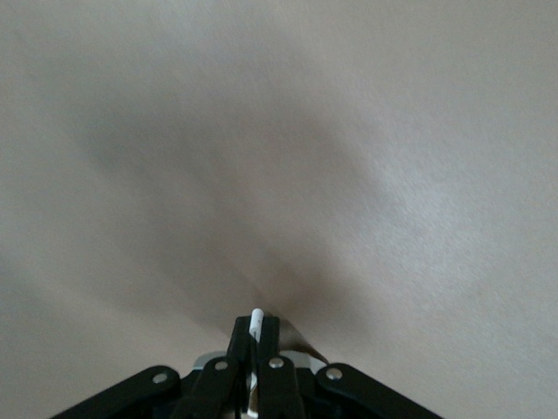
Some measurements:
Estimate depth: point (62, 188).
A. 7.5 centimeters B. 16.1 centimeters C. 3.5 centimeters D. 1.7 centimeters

B. 16.1 centimeters

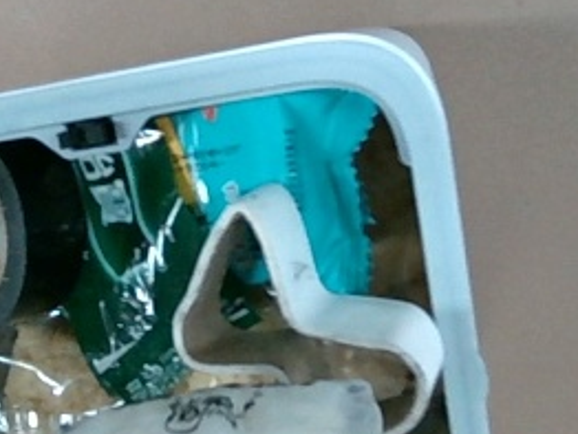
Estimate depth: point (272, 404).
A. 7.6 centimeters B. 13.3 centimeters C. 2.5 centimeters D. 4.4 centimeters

B. 13.3 centimeters

